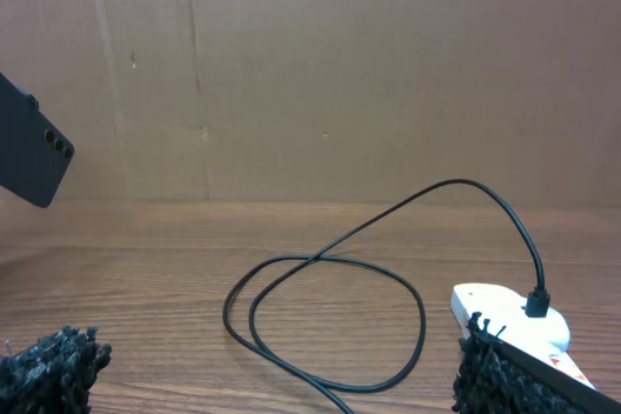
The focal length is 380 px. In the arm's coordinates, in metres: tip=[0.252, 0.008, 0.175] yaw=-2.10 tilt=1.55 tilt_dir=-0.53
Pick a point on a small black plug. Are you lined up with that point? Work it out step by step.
Small black plug: pixel (536, 306)
Where the gripper would land if lowered vertically: below the image
Error right in the image ≈ 0.191 m
Error up in the image ≈ 0.157 m
Image right, in the arm's axes = (cos(yaw), sin(yaw)) = (cos(-2.10), sin(-2.10)) = (-0.505, -0.863)
Image up, in the arm's axes = (-sin(yaw), cos(yaw)) = (0.863, -0.505)
Move = error right × image right + error up × image up = 0.191 × (-0.505, -0.863) + 0.157 × (0.863, -0.505) = (0.039, -0.244) m
Target = tip + move = (0.252, 0.008) + (0.039, -0.244) = (0.291, -0.236) m
Distance to move = √(0.039² + (-0.244)²) = 0.247 m
Lined up (within 0.02 m)? 0.247 ≥ 0.02, so no
